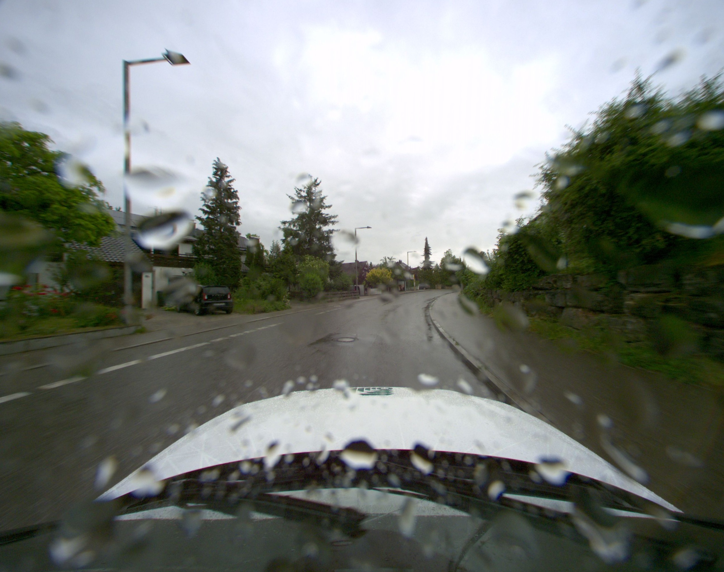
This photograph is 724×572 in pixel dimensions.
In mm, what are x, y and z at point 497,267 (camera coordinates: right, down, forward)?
(5691, -713, 11868)

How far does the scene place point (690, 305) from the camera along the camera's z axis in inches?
156

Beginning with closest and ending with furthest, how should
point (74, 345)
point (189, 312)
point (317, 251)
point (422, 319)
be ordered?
point (74, 345), point (422, 319), point (189, 312), point (317, 251)

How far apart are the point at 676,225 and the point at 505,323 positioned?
170 inches

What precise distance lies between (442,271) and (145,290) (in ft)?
238

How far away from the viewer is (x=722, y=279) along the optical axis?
366 centimetres

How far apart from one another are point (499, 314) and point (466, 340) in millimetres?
4577

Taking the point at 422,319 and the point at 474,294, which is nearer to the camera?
the point at 422,319

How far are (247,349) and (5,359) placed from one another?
172 inches

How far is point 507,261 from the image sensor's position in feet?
33.3

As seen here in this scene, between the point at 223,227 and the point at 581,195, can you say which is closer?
the point at 581,195

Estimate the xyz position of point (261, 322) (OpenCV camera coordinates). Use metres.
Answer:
(-4.34, 1.53, 11.14)

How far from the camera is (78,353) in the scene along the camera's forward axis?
5.72 m

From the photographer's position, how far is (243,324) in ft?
34.5

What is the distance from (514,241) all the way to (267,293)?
13.8 metres

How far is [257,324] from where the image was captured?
1033cm

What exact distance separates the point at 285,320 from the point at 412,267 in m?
53.6

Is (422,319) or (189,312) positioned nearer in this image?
(422,319)

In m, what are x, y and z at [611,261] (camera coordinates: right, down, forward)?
(4.99, -0.47, 5.54)

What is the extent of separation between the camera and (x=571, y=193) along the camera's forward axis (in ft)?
17.6

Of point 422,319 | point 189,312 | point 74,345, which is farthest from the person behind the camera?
point 189,312

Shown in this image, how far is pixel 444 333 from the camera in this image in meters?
7.96

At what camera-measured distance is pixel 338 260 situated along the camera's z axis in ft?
114
